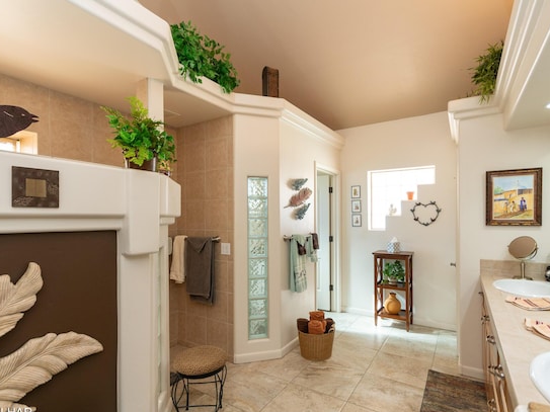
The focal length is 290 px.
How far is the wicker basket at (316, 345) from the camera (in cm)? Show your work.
Opposite edges: (299, 345), (333, 345)
Real size ≈ 34.1 cm
Apparent size = 333 - 299 = 34 px
Depth = focal length · real size / apparent size = 290 · 34.1 / 34 = 290.9 cm
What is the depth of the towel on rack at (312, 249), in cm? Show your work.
Opposite edges: (311, 233), (312, 262)
Real size ≈ 33.1 cm
Apparent size = √((312 - 311)² + (262 - 233)²) = 29 px
Depth = focal length · real size / apparent size = 290 · 33.1 / 29 = 331.0 cm
